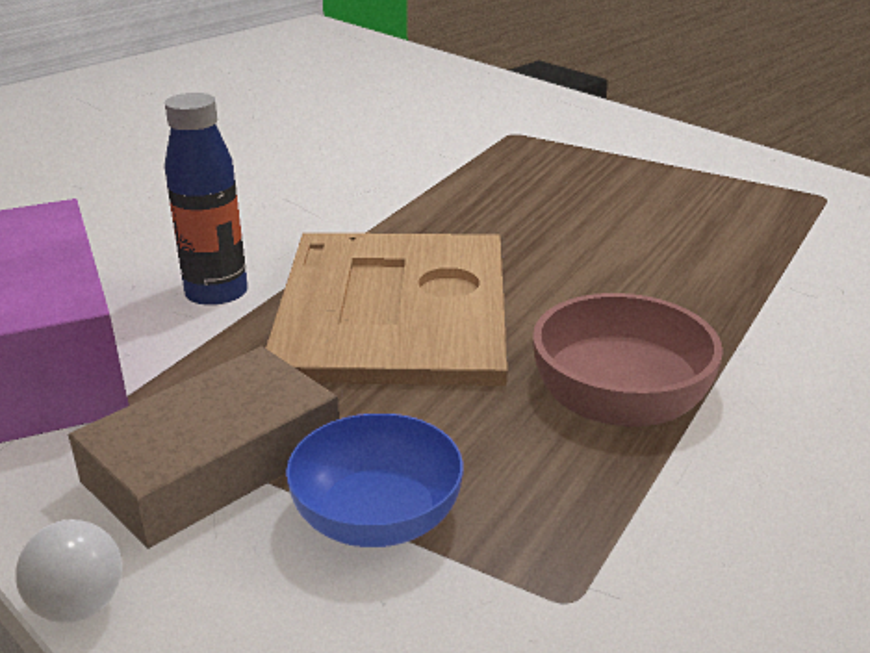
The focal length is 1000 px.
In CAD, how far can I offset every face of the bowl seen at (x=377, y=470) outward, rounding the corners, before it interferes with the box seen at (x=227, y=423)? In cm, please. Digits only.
1.0
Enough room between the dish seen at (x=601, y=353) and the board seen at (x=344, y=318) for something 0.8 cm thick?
Yes
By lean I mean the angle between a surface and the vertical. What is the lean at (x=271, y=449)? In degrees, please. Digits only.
0
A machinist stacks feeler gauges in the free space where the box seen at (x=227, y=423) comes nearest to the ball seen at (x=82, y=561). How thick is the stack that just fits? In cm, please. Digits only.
1.9
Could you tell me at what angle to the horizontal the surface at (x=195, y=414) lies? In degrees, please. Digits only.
0
